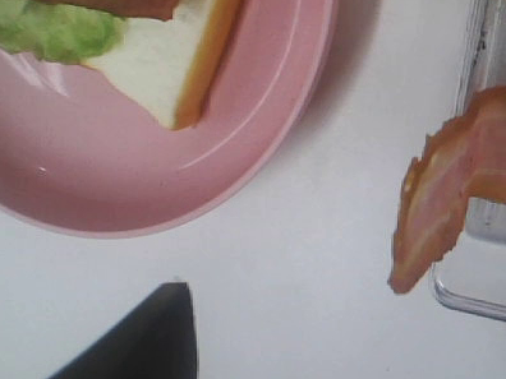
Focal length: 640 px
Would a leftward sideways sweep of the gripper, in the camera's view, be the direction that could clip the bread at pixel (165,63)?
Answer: yes
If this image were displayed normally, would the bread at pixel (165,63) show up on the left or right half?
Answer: left
